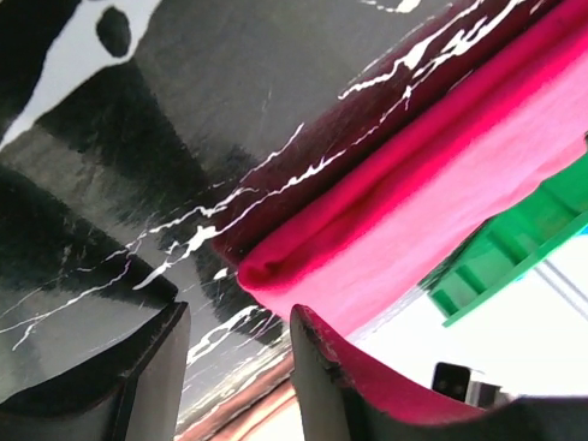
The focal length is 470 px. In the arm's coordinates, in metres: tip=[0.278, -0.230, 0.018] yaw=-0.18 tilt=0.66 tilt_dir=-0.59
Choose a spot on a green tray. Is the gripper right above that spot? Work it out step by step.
Green tray: at (569, 201)
Going straight down, the gripper lands at: (212, 284)
Error right in the picture ~ 0.352 m
Error up in the picture ~ -0.209 m (measured parallel to the ground, though from here the point appears above the landing spot)
Picture right, in the arm's axes = (cos(yaw), sin(yaw)) = (cos(-0.18), sin(-0.18)) = (0.984, -0.179)
Picture up, in the arm's axes = (-sin(yaw), cos(yaw)) = (0.179, 0.984)
Move = error right * picture right + error up * picture up = 0.352 * (0.984, -0.179) + (-0.209) * (0.179, 0.984) = (0.309, -0.269) m
New position = tip + move = (0.278, -0.230) + (0.309, -0.269) = (0.587, -0.499) m
Distance to move = sqrt(0.309**2 + (-0.269)**2) = 0.410 m
Lined up (within 0.02 m)? 0.410 >= 0.02, so no
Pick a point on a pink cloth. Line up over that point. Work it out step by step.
Pink cloth: at (510, 126)
Going straight down, the gripper lands at: (212, 284)
Error right in the picture ~ 0.107 m
Error up in the picture ~ 0.026 m
Picture right, in the arm's axes = (cos(yaw), sin(yaw)) = (cos(-0.18), sin(-0.18)) = (0.984, -0.179)
Picture up, in the arm's axes = (-sin(yaw), cos(yaw)) = (0.179, 0.984)
Move = error right * picture right + error up * picture up = 0.107 * (0.984, -0.179) + 0.026 * (0.179, 0.984) = (0.110, 0.006) m
New position = tip + move = (0.278, -0.230) + (0.110, 0.006) = (0.388, -0.224) m
Distance to move = sqrt(0.110**2 + 0.006**2) = 0.110 m
Lined up already (within 0.02 m)? 0.110 >= 0.02, so no
